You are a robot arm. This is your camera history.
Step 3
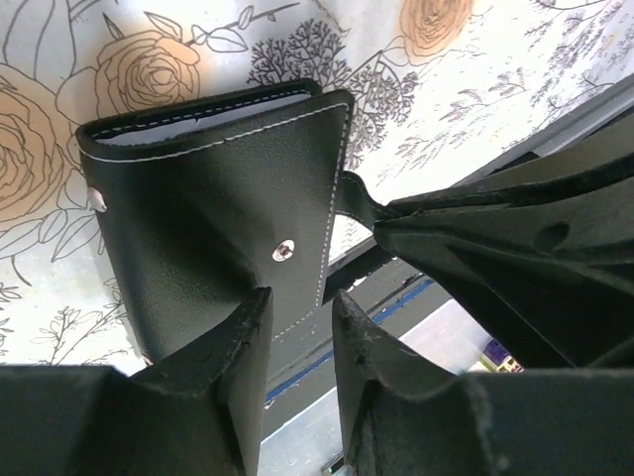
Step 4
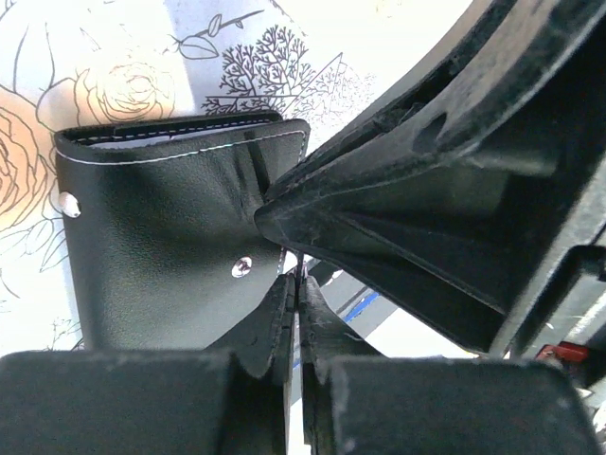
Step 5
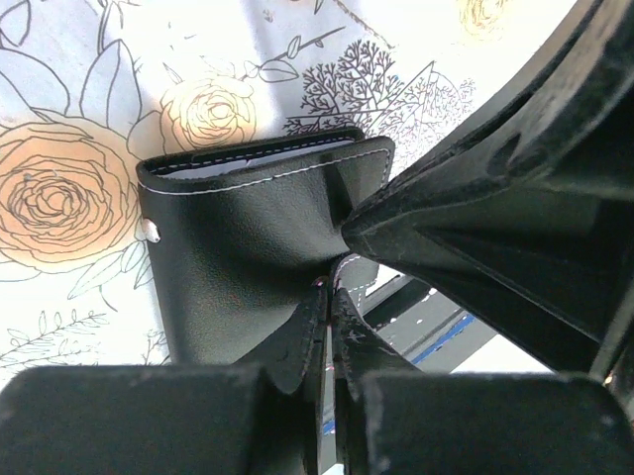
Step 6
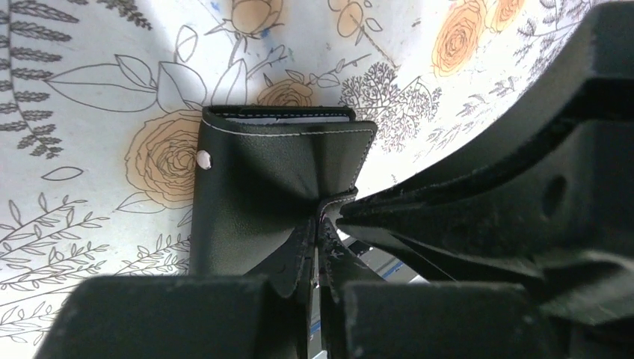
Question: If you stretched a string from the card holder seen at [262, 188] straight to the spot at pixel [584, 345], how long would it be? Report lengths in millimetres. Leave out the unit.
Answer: 103

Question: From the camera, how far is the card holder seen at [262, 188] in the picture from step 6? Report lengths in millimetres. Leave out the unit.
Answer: 122

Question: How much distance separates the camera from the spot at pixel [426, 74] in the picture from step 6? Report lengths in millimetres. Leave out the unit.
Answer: 169

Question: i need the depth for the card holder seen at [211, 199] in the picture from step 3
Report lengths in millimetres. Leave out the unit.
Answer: 113

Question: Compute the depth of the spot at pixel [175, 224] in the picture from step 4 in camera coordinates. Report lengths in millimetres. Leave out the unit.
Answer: 116

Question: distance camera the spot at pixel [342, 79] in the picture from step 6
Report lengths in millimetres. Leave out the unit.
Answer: 137

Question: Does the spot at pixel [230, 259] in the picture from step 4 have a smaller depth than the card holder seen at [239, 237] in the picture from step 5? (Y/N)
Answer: N

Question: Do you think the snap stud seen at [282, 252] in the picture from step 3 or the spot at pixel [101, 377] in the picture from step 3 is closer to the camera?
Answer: spot at pixel [101, 377] in the picture from step 3

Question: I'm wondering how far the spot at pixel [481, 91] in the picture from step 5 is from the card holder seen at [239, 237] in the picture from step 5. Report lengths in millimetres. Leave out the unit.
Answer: 115

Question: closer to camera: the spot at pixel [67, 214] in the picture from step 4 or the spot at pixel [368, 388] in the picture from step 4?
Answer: spot at pixel [368, 388] in the picture from step 4

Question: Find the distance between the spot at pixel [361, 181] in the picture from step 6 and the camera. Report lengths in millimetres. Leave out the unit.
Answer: 190

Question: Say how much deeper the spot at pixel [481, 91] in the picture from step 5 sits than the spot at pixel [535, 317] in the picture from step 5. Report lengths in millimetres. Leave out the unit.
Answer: 64

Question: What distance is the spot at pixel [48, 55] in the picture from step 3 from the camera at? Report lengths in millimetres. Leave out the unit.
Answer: 86

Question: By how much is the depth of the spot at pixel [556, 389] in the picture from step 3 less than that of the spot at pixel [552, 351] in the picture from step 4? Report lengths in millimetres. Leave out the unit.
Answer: 53

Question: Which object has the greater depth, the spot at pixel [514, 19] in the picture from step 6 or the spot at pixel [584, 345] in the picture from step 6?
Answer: spot at pixel [514, 19] in the picture from step 6

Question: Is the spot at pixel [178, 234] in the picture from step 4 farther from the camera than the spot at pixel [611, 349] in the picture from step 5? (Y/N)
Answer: Y

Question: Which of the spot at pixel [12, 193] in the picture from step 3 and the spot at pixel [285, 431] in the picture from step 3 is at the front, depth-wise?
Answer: spot at pixel [12, 193] in the picture from step 3

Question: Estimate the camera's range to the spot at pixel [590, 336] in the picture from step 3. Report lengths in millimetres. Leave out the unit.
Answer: 110

